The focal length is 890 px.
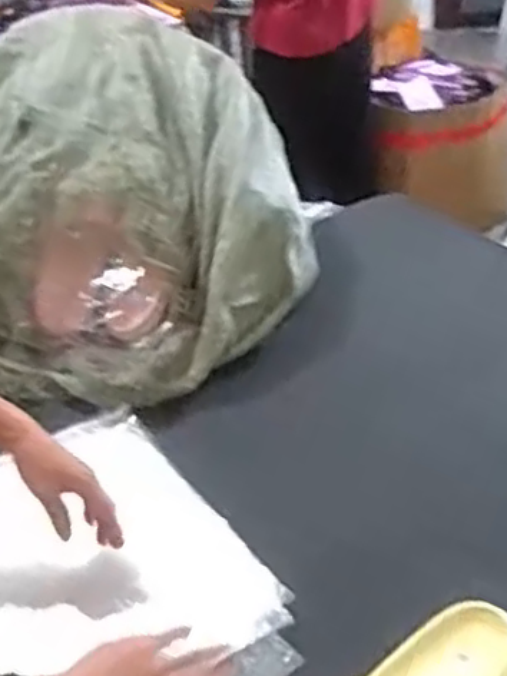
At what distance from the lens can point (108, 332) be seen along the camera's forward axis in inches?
48.39

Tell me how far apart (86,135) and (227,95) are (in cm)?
22.1

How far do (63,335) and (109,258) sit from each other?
0.414ft

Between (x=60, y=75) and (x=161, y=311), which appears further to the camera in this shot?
(x=60, y=75)

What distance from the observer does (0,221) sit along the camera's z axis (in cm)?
121.3

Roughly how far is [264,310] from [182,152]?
0.260 metres

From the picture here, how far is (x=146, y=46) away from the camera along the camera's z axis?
4.651 feet

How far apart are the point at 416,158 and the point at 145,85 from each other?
5.507 ft

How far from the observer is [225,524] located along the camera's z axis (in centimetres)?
96.5

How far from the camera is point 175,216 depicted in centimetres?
124.0

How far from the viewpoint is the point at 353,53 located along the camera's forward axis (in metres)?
2.644

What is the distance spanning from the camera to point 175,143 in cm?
128.7

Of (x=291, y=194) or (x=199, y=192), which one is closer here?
(x=199, y=192)

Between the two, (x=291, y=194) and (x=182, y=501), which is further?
(x=291, y=194)

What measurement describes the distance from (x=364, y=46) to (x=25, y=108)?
1547mm

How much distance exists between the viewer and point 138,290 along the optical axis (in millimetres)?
1233

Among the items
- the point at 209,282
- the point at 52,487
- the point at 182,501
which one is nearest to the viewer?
the point at 52,487

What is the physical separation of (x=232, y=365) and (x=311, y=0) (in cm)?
164.6

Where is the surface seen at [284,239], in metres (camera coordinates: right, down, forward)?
(0.044, -0.140, 1.264)

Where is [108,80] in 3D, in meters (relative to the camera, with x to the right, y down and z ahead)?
(-0.229, -0.406, 1.398)

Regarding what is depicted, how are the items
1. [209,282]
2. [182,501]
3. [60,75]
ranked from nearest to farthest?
[182,501] < [209,282] < [60,75]

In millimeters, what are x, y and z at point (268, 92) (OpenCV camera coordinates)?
(44, -731, 2633)

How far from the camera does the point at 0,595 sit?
908 millimetres
